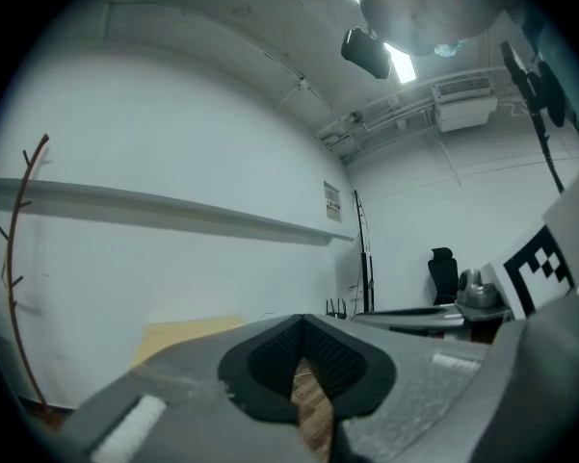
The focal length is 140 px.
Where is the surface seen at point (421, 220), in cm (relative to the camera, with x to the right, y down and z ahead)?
(184.8, -17.1, 160.1)

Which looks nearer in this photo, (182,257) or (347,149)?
(182,257)

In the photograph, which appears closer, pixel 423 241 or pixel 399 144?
pixel 423 241

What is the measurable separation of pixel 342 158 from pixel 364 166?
0.47 metres

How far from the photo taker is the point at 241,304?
1.00 metres

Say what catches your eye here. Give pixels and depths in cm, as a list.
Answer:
- table (186, 332): 57.2 cm

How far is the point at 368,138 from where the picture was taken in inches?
87.67

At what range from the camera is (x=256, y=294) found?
111.1cm

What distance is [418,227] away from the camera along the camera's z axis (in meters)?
1.62

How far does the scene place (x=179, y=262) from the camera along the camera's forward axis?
2.645 ft

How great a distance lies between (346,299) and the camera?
5.844ft

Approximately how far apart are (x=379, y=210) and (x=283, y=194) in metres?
1.66

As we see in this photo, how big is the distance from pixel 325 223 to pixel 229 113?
5.038 ft

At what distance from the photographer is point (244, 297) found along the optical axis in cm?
103.3

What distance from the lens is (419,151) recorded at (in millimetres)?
1631

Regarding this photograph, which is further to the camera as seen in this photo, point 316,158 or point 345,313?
point 316,158

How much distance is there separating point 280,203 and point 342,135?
1768 mm

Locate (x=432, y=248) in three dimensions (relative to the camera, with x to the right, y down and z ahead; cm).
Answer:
(192.2, 21.5, 145.5)
